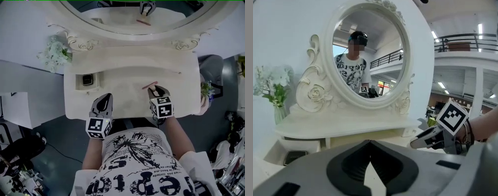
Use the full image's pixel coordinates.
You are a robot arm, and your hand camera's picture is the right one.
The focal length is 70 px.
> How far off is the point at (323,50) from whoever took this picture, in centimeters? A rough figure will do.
22 cm or so.
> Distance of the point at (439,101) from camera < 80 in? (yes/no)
no
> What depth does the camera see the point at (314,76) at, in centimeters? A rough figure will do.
The point at (314,76) sits about 23 cm away.
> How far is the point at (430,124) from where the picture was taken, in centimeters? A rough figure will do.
Roughly 274 cm from the viewpoint.
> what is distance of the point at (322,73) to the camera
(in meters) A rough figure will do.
Roughly 0.24 m.
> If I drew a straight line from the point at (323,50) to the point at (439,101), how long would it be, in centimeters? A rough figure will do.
About 578 cm, straight-line.
